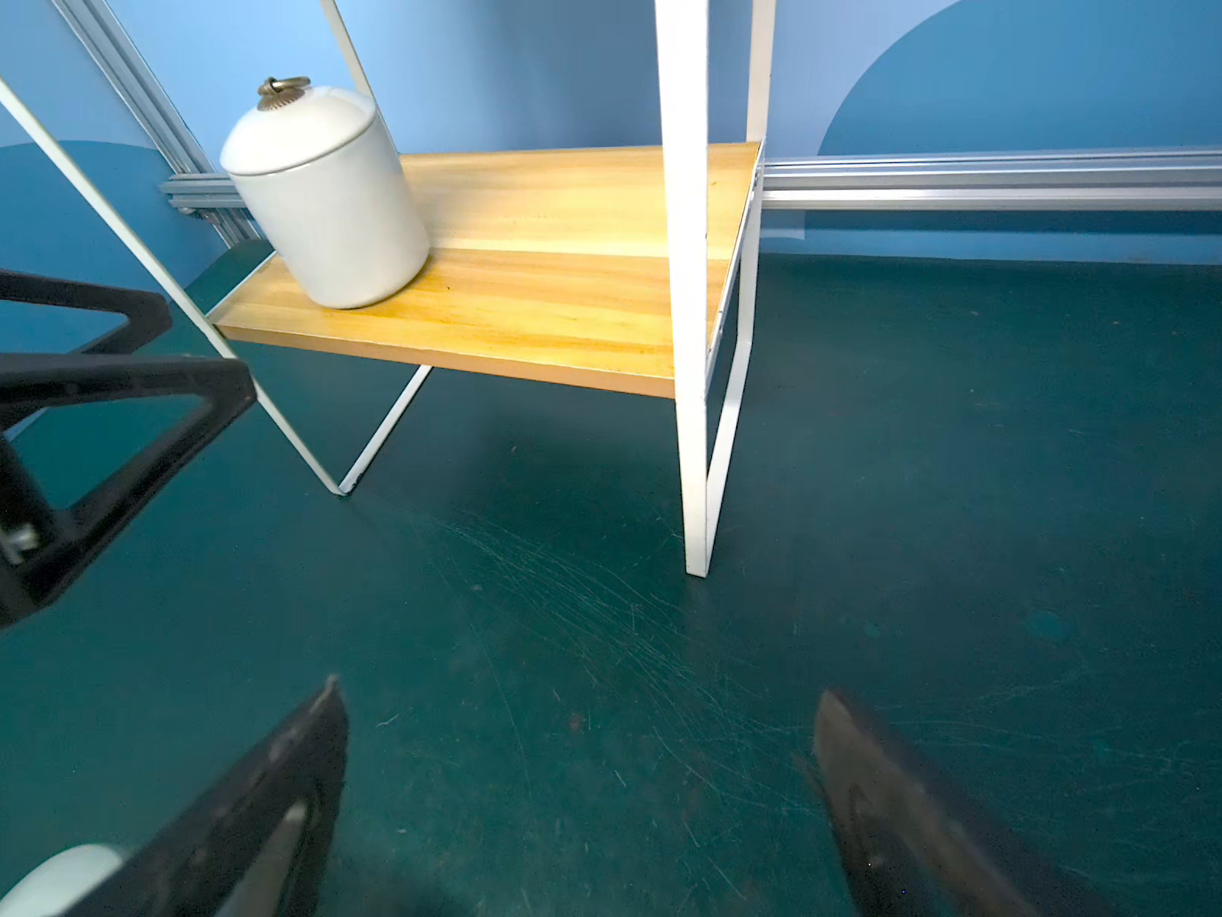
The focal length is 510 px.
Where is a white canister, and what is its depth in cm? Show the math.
Position in the image: (309, 160)
Edges: (262, 228), (393, 147)
Span in the image = √((393 - 262)² + (228 - 147)²) = 154 px
Real span ≈ 7.4 cm
Distance from the camera = focal length × real span / span in the image = 510 × 7.4 / 154 = 24.5 cm
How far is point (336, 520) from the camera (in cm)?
41.1
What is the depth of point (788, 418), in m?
0.401
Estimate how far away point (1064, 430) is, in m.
0.354
